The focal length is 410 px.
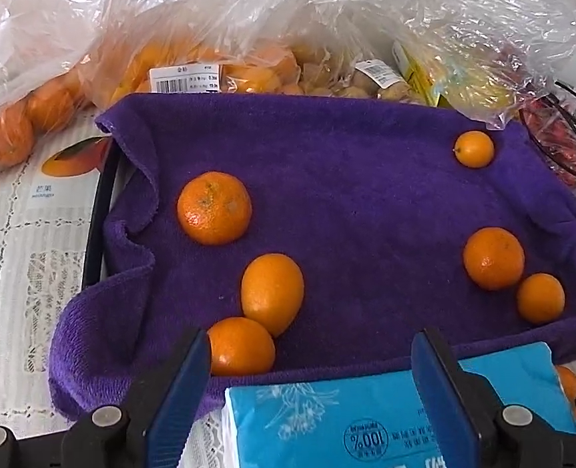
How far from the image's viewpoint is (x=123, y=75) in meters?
0.264

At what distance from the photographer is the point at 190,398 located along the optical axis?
9.6 centimetres

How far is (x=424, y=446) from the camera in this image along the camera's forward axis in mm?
130

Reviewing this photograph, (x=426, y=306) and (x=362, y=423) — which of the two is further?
(x=426, y=306)

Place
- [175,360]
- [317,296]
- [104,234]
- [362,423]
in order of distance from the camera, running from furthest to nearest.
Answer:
1. [317,296]
2. [104,234]
3. [362,423]
4. [175,360]

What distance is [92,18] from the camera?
16.3cm

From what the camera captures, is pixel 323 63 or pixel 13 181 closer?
pixel 13 181

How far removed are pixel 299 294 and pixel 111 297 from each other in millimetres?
94

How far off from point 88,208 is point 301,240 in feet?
0.463

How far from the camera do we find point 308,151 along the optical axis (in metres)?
0.306

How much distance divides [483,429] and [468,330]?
0.178m

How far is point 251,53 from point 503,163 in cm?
22.5

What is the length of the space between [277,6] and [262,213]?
0.140 metres

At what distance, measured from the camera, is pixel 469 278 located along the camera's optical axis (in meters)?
0.253

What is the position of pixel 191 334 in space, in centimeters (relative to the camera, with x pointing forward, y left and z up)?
(10.7, 2.6, -2.7)

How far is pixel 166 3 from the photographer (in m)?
0.164

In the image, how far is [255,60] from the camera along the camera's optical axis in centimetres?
27.7

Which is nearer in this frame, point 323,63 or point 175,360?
point 175,360

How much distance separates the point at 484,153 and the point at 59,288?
1.083 feet

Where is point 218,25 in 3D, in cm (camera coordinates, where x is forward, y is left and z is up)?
(24.9, 4.8, 14.1)

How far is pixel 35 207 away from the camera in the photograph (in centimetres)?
23.8

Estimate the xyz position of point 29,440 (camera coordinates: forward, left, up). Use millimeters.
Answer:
(70, 58, -46)

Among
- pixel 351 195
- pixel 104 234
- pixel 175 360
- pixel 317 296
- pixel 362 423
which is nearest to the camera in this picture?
pixel 175 360
